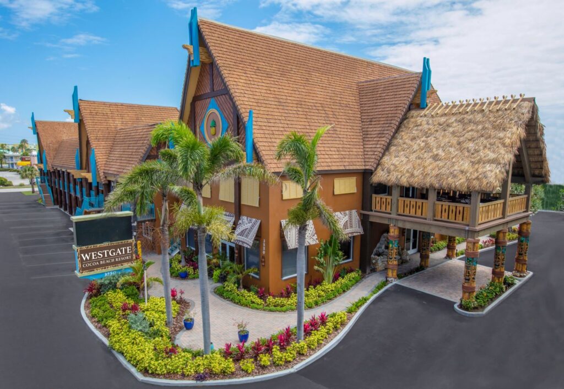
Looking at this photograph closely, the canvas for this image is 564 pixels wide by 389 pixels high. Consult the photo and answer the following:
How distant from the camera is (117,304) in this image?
51.6ft

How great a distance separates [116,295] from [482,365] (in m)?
14.8

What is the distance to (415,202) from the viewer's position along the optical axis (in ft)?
57.3

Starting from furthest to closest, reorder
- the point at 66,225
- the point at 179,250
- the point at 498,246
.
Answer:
the point at 66,225, the point at 179,250, the point at 498,246

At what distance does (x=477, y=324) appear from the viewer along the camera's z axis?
47.3ft

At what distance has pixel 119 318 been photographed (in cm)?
1452

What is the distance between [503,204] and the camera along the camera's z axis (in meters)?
17.2

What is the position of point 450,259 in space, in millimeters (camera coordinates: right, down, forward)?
(10350, 4002, 22422)

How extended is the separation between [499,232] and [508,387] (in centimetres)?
921

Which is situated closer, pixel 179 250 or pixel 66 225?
pixel 179 250

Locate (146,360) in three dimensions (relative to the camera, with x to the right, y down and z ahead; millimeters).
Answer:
(-4321, 5290, 11688)

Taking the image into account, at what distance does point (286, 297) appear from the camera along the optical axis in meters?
16.5

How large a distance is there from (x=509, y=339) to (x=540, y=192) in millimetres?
32466

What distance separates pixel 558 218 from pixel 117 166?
134 feet

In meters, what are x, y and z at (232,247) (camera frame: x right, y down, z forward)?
(-2.66, 2.81, 19.52)

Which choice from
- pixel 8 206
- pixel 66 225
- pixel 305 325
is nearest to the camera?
pixel 305 325

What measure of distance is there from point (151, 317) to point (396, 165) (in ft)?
42.9

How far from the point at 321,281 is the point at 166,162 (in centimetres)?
988

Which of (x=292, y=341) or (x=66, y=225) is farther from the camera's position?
(x=66, y=225)

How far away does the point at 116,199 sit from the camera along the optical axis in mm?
12047

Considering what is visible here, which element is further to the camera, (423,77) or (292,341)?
(423,77)

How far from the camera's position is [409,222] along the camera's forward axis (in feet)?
57.8

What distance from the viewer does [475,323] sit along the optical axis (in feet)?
47.6
